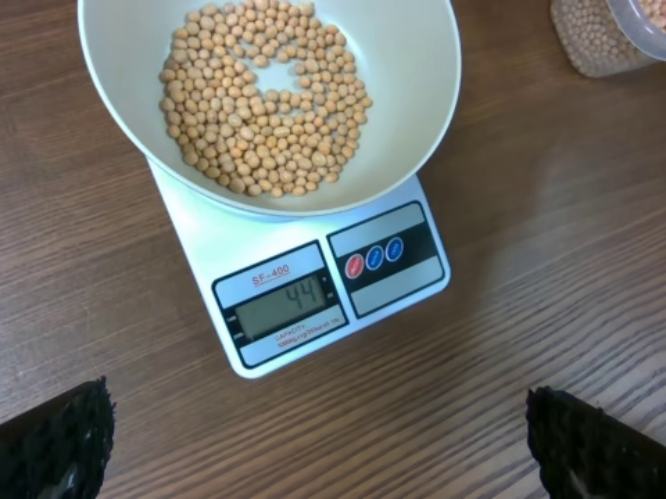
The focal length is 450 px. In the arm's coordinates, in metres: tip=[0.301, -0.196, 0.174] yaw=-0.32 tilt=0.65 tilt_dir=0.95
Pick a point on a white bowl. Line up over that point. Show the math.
White bowl: at (403, 33)
Going straight down, the gripper lands at: (262, 354)
Offset right in the picture ~ 0.064 m
Offset up in the picture ~ 0.174 m
Picture right, in the arm's axes = (cos(yaw), sin(yaw)) = (cos(-0.32), sin(-0.32)) = (0.949, -0.315)
Picture up, in the arm's axes = (-sin(yaw), cos(yaw)) = (0.315, 0.949)
Move = offset right * picture right + offset up * picture up = 0.064 * (0.949, -0.315) + 0.174 * (0.315, 0.949) = (0.116, 0.145) m
New position = tip + move = (0.301, -0.196) + (0.116, 0.145) = (0.417, -0.051) m
Distance to move = sqrt(0.116**2 + 0.145**2) = 0.186 m
Lined up already (within 0.02 m)? 0.186 >= 0.02, so no
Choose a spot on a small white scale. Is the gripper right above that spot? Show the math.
Small white scale: at (304, 277)
Going straight down, the gripper lands at: (262, 354)
Offset right in the picture ~ 0.023 m
Offset up in the picture ~ 0.045 m
Picture right, in the arm's axes = (cos(yaw), sin(yaw)) = (cos(-0.32), sin(-0.32)) = (0.949, -0.315)
Picture up, in the arm's axes = (-sin(yaw), cos(yaw)) = (0.315, 0.949)
Move = offset right * picture right + offset up * picture up = 0.023 * (0.949, -0.315) + 0.045 * (0.315, 0.949) = (0.036, 0.035) m
New position = tip + move = (0.301, -0.196) + (0.036, 0.035) = (0.337, -0.161) m
Distance to move = sqrt(0.036**2 + 0.035**2) = 0.050 m
Lined up (within 0.02 m)? 0.050 >= 0.02, so no
